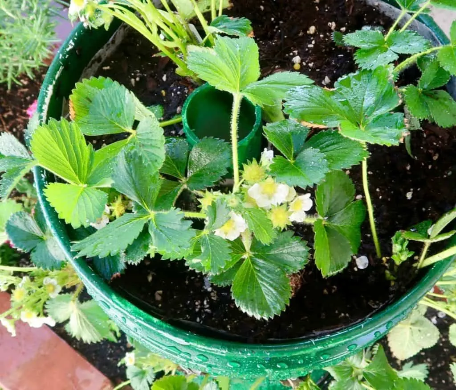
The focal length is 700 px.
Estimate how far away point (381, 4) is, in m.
0.562
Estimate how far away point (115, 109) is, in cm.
45.0
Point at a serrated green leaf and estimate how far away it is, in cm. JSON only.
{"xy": [353, 106], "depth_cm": 43.2}
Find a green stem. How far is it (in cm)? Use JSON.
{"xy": [369, 207], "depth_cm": 49.0}
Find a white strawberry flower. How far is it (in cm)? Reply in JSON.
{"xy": [269, 193], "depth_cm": 43.0}
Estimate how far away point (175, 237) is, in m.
0.412
